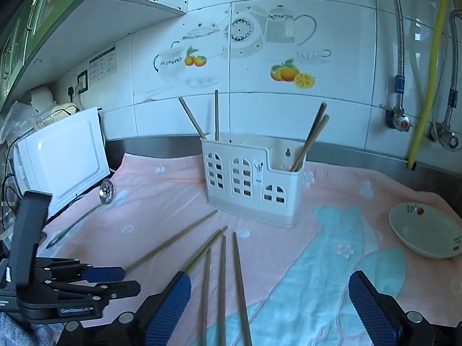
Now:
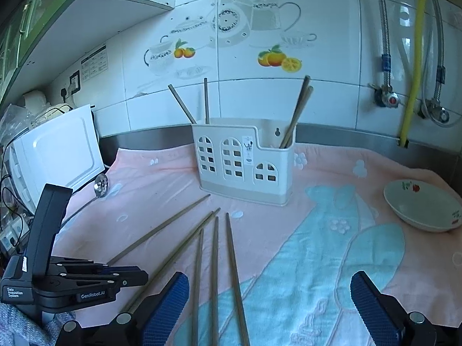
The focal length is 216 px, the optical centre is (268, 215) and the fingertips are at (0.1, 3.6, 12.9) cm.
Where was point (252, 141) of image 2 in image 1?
[263, 162]
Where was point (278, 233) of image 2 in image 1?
[285, 256]
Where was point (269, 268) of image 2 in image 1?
[275, 292]
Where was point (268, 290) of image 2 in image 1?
[274, 314]
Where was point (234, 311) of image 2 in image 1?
[241, 334]
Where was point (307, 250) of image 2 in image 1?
[312, 275]
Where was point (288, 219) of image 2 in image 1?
[294, 241]
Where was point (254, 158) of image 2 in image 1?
[264, 179]
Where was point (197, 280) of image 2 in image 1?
[205, 301]
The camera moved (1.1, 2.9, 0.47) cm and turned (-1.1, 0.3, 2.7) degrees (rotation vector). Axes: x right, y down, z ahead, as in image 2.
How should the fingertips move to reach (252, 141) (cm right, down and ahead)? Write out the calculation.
Match in image 1: (263, 162)
Lens distortion: too large to triangulate
Depth ≈ 33.1 cm
Right of the camera ≈ -2.5 cm
Down from the camera ≈ -11.9 cm
From the fingertips = (right, down, depth) - fingertips = (-2.5, -11.9, 33.1) - (0.1, 3.6, 12.9) = (-2.6, -15.5, 20.2) cm
Between the fingers? no
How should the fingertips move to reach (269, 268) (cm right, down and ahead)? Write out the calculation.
Match in image 1: (275, 292)
Lens distortion: too large to triangulate
Depth ≈ 27.0 cm
Right of the camera ≈ 0.2 cm
Down from the camera ≈ 6.8 cm
From the fingertips = (right, down, depth) - fingertips = (0.2, 6.8, 27.0) - (0.1, 3.6, 12.9) = (0.1, 3.2, 14.1) cm
Between the fingers? no
